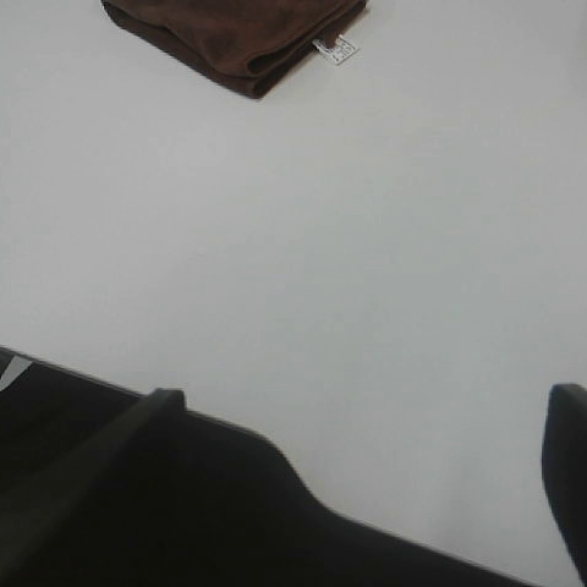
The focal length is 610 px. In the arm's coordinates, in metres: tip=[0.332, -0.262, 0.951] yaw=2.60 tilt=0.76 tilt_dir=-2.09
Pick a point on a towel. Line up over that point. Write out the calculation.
Towel: at (235, 34)
Spot straight below the gripper: (359, 493)
Offset right in the picture ≈ -0.097 m
Offset up in the picture ≈ 0.341 m
Picture right, in the arm's axes = (cos(yaw), sin(yaw)) = (cos(2.60), sin(2.60)) = (-0.857, 0.516)
Picture up, in the arm's axes = (-sin(yaw), cos(yaw)) = (-0.516, -0.857)
Move = offset right × picture right + offset up × picture up = -0.097 × (-0.857, 0.516) + 0.341 × (-0.516, -0.857) = (-0.093, -0.342) m
Goal = tip + move = (0.332, -0.262) + (-0.093, -0.342) = (0.239, -0.604) m
Length of the move = √((-0.093)² + (-0.342)²) = 0.354 m
Lined up before the move (within 0.02 m)? 0.354 ≥ 0.02, so no
